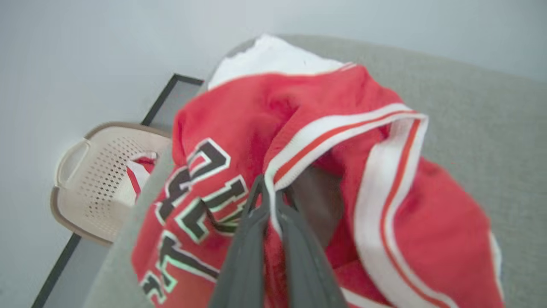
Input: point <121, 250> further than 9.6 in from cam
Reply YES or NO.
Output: NO
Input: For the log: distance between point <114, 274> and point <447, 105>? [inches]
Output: 13.3 in
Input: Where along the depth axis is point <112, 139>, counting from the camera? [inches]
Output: 21.1 in
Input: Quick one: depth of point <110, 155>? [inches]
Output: 21.5 in
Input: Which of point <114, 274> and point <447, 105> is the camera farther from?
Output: point <447, 105>
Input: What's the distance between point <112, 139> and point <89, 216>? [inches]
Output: 7.6 in
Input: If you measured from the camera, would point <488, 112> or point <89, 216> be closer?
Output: point <488, 112>
